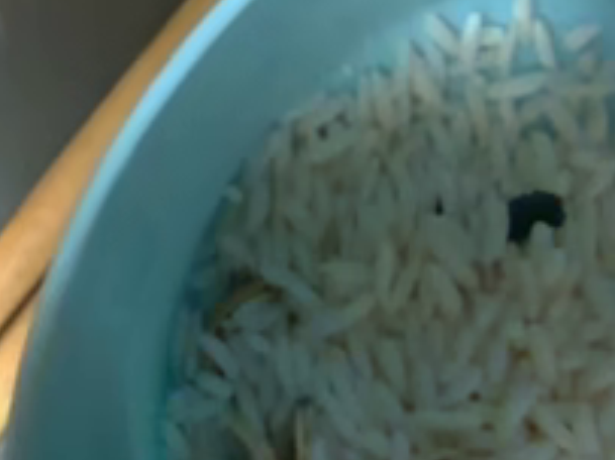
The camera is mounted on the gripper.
distance from camera to the surface at (195, 207)? Use centimeters. A rough figure will do. Spell it out. -> ten centimetres
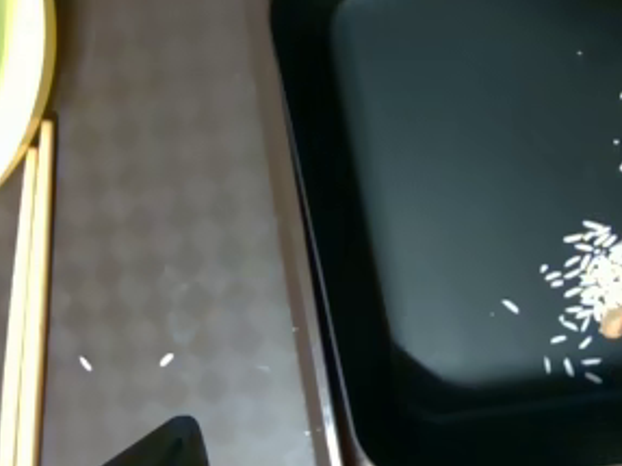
distance from camera to the surface at (284, 170)? Use centimeters. A rough figure will do. Spell it out. -> twenty-eight centimetres
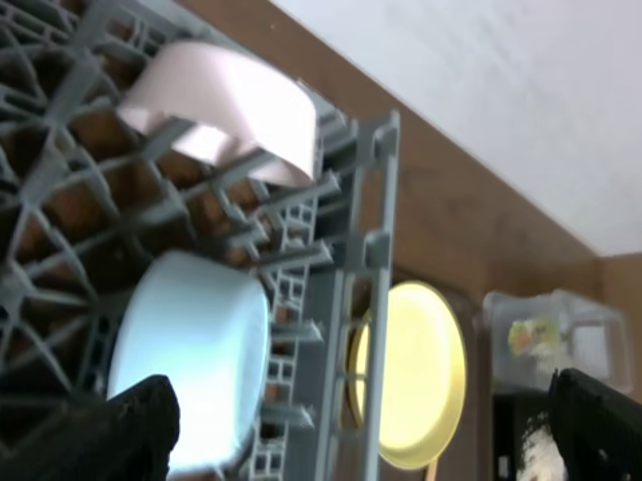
distance from camera to the surface at (462, 381)? Use centimeters. A rough figure will do. Spell it out. -> fifty centimetres
